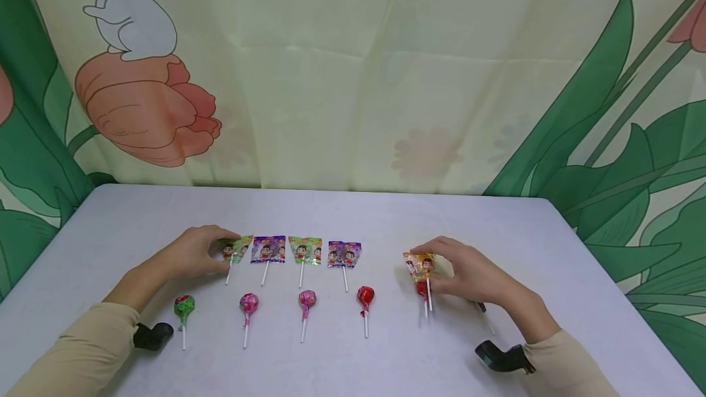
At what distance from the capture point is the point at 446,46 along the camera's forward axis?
0.486 m

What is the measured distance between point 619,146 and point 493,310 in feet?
1.501

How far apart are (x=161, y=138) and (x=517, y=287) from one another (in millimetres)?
635

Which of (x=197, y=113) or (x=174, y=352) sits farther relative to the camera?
(x=197, y=113)

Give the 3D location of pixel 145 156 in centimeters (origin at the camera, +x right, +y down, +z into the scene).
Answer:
(-39.9, -8.9, 57.5)

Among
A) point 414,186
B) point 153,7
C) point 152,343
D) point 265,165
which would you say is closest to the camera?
point 152,343

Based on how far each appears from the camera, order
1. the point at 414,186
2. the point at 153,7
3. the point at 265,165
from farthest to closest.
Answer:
1. the point at 414,186
2. the point at 265,165
3. the point at 153,7

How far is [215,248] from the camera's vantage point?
532mm

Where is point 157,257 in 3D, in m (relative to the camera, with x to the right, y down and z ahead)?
(-0.267, 0.089, 0.409)

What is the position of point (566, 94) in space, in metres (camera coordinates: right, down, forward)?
(0.381, -0.206, 0.562)

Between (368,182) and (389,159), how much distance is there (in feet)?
0.267

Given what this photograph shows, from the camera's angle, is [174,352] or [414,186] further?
[414,186]

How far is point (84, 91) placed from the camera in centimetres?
46.2

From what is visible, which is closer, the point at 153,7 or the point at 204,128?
the point at 153,7

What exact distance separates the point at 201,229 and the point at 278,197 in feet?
0.693

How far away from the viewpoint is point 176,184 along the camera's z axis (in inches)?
25.71

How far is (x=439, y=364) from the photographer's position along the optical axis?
17.29 inches

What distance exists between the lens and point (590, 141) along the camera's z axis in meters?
0.708

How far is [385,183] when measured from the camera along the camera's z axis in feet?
2.290

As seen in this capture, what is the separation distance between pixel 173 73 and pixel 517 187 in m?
0.747

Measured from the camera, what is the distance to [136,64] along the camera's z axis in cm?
45.4

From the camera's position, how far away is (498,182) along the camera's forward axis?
0.723 meters

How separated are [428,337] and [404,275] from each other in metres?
0.112
